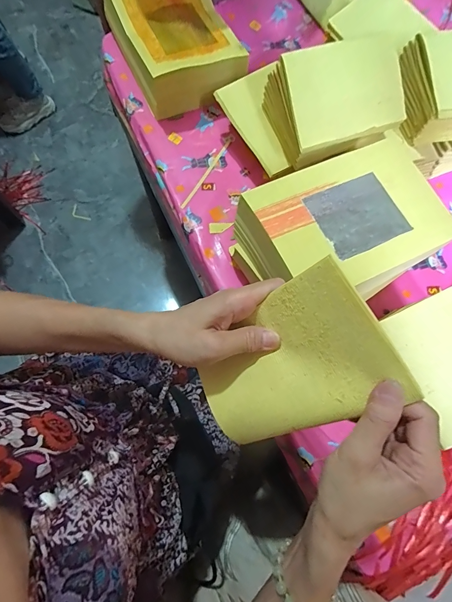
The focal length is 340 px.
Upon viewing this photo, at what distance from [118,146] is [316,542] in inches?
60.62

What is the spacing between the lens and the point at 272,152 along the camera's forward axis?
1.717ft

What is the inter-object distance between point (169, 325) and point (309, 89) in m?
0.38

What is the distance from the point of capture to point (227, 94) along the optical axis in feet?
1.69

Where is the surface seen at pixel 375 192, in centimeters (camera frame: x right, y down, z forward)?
(18.6, -13.5, 41.8)

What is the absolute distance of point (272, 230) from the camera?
0.39 metres

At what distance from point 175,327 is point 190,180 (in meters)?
0.37

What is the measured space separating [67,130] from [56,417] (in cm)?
150.0

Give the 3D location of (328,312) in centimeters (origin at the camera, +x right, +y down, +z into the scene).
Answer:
(7.6, 0.8, 24.9)

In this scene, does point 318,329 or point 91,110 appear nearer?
point 318,329

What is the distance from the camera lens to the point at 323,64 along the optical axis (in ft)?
1.43

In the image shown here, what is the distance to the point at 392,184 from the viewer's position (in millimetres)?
422

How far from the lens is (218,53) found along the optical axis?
524 millimetres

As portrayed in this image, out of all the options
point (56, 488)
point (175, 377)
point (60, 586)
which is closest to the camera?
point (60, 586)

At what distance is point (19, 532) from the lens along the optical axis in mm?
193

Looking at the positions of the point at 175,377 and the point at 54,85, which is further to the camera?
the point at 54,85

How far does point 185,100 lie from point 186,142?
0.216ft

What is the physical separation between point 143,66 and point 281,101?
0.791 ft

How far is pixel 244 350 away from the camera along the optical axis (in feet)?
0.91

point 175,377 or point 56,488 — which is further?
point 175,377

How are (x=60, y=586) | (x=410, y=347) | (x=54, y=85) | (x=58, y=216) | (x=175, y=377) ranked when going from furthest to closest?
(x=54, y=85) → (x=58, y=216) → (x=175, y=377) → (x=410, y=347) → (x=60, y=586)

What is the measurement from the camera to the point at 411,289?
1.739 ft

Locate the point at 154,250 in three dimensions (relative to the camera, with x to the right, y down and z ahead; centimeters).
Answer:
(-27.9, -19.8, 131.0)
